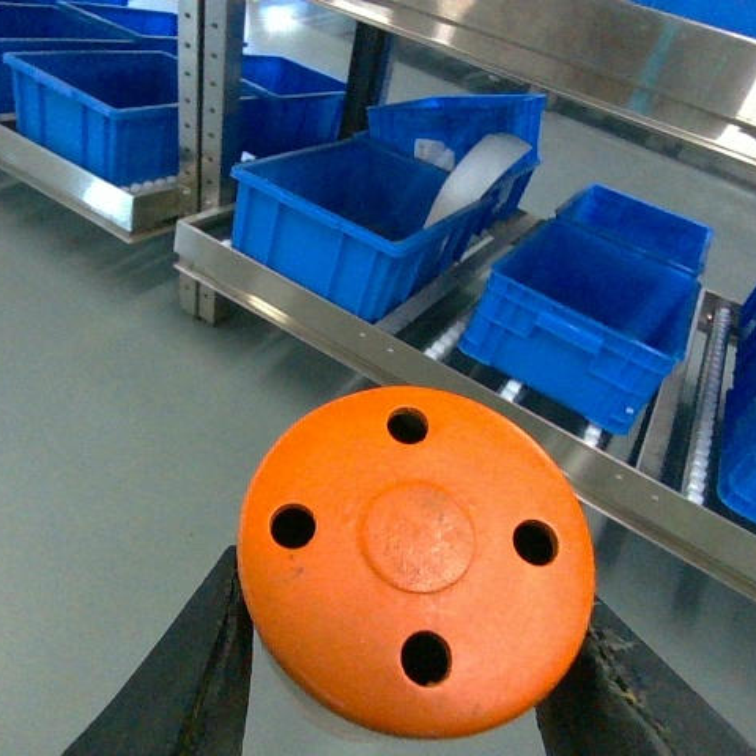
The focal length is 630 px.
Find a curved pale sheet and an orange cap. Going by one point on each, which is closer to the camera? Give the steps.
Curved pale sheet: pixel (476, 172), depth ≈ 132.2 cm
Orange cap: pixel (415, 561), depth ≈ 7.1 cm
Compare the depths: 7.1 < 132.2
Answer: orange cap
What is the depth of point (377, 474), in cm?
7.7
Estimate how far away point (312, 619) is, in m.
0.071
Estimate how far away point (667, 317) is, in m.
1.268
